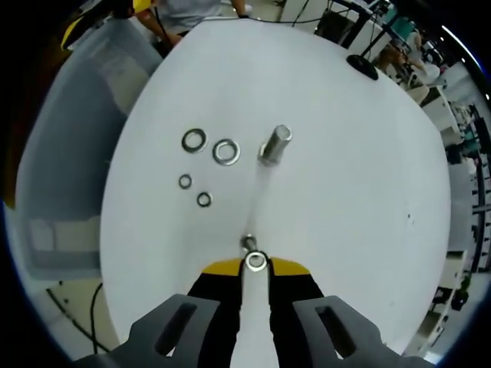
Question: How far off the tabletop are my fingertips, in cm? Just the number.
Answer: 6.6

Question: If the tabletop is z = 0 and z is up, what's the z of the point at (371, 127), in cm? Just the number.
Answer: 0.0

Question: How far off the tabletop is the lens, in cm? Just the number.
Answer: 19.8

